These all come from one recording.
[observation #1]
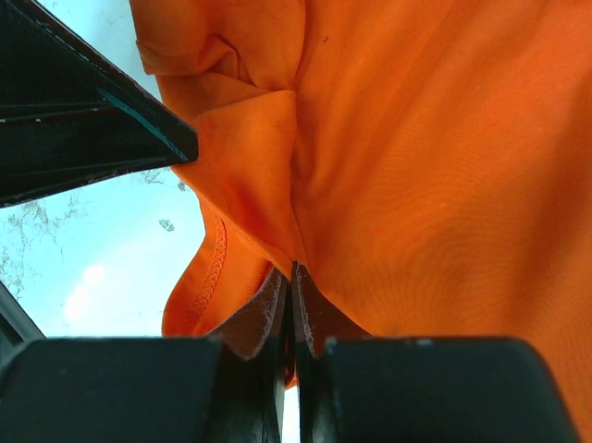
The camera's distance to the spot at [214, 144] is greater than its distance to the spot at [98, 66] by 4.6 centimetres.
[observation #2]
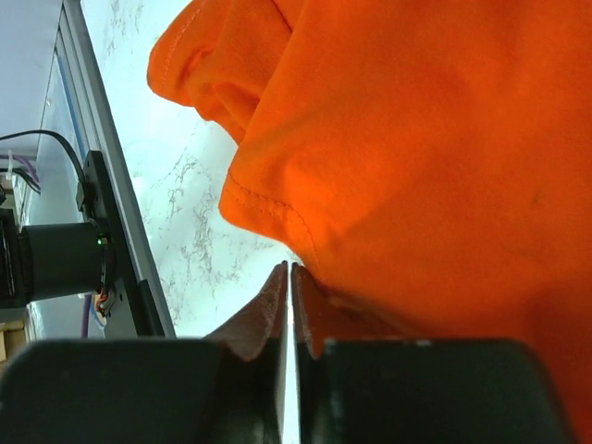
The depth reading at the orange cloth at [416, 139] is 9.9 centimetres.
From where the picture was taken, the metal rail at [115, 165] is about 32.9 centimetres away.
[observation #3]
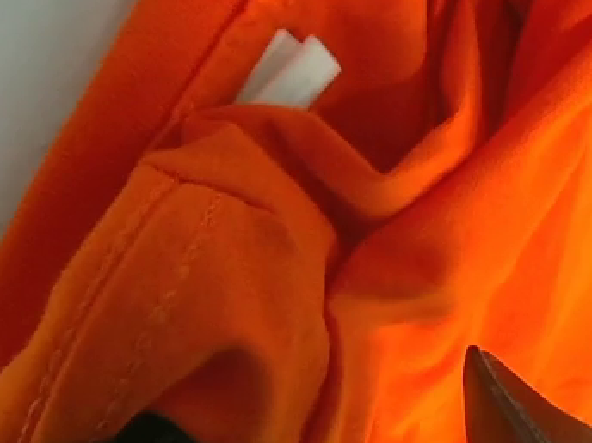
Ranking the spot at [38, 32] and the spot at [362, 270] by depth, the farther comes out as the spot at [362, 270].
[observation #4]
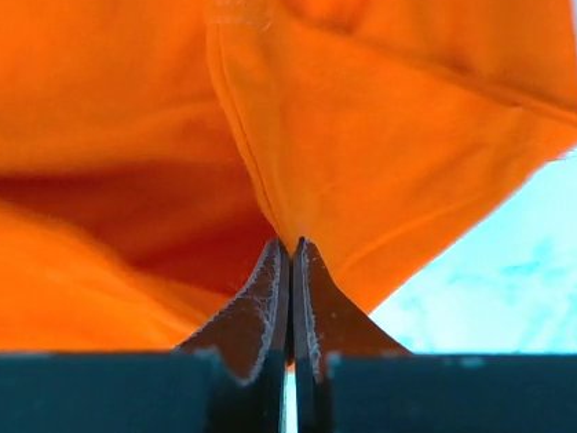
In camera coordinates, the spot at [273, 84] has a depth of 19.8 centimetres.
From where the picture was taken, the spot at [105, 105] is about 19.5 centimetres away.
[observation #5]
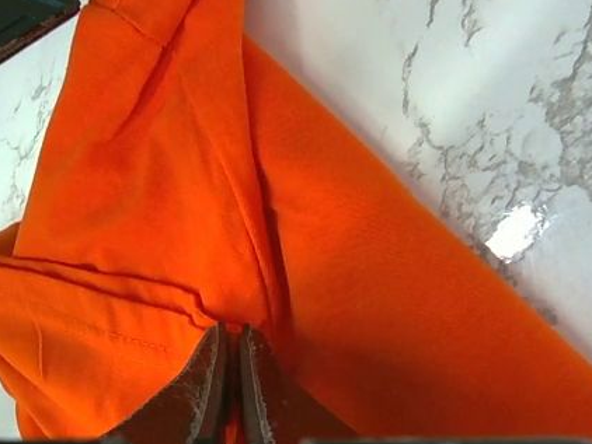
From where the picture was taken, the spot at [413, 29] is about 14.8 centimetres away.
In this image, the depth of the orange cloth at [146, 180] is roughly 16.7 centimetres.
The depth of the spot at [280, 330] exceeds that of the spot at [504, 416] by 3.4 centimetres.
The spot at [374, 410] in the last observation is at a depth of 13.3 centimetres.
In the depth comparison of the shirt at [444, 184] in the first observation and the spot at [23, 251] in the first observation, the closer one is the shirt at [444, 184] in the first observation.
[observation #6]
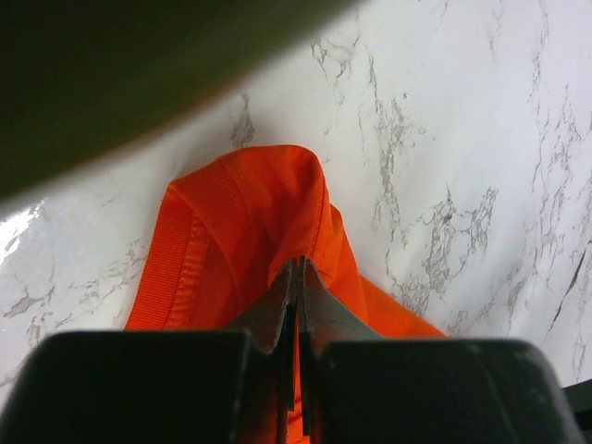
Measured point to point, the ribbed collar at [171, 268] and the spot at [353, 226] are 10.6 centimetres apart.
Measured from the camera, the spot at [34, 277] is 14.7 centimetres away.
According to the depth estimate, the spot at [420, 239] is 24.4 centimetres from the camera.
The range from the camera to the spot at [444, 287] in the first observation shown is 15.6 centimetres.
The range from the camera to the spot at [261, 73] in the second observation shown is 13.1 centimetres.
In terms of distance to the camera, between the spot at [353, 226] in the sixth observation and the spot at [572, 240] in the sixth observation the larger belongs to the spot at [572, 240] in the sixth observation.
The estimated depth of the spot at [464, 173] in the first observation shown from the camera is 14.6 centimetres.
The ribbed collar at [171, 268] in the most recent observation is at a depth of 16.6 centimetres.
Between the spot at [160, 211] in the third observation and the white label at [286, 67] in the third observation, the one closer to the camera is the spot at [160, 211] in the third observation.
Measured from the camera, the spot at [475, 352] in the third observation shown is 13.6 centimetres away.
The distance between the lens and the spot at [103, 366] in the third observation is 9.9 centimetres.
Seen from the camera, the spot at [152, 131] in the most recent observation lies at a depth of 16.2 centimetres.
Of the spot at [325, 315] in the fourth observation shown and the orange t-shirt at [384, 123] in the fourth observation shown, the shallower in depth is the spot at [325, 315] in the fourth observation shown.
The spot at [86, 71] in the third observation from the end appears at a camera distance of 19.3 centimetres.
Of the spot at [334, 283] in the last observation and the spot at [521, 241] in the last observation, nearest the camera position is the spot at [334, 283] in the last observation.
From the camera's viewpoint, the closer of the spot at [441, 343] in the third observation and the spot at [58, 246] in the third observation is the spot at [58, 246] in the third observation.
